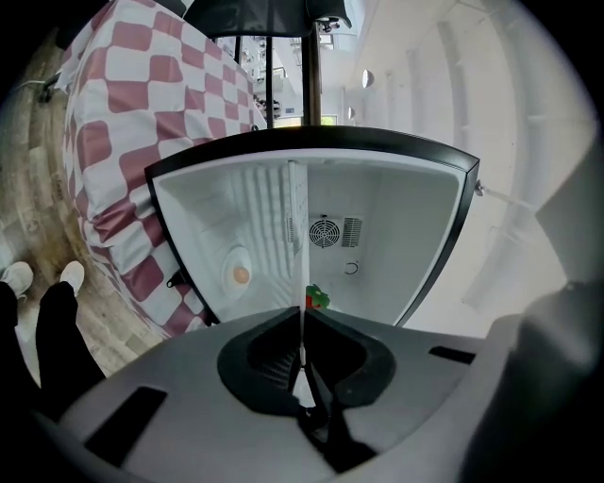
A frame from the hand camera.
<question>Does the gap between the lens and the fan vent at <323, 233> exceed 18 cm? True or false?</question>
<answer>true</answer>
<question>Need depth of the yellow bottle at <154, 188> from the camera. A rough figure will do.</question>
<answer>yellow bottle not found</answer>
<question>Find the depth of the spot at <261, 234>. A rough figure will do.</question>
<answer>about 41 cm</answer>
